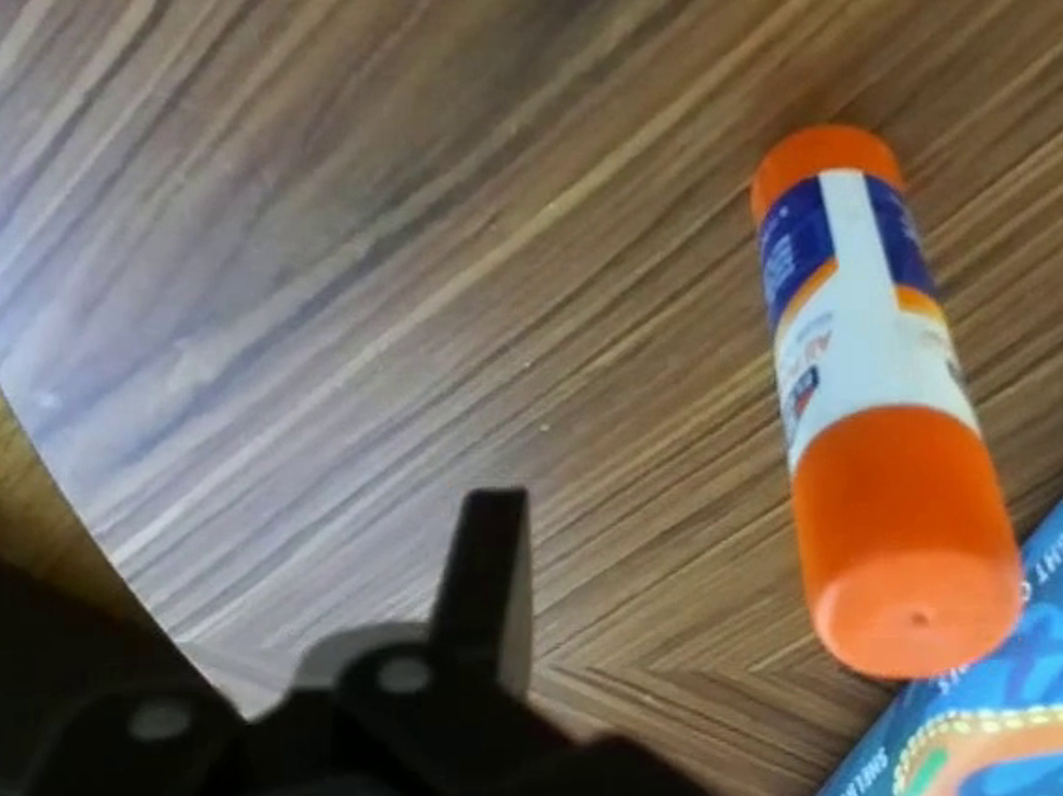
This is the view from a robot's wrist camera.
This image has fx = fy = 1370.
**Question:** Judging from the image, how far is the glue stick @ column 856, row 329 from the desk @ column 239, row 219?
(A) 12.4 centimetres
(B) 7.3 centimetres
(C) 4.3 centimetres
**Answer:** (A) 12.4 centimetres

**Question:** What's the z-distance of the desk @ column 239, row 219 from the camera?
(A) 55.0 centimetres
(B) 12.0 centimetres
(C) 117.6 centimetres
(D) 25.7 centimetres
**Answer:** (D) 25.7 centimetres

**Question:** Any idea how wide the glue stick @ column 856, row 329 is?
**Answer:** 2.6 centimetres

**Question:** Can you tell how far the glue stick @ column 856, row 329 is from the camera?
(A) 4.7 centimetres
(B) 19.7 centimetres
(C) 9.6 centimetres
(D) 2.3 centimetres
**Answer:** (B) 19.7 centimetres

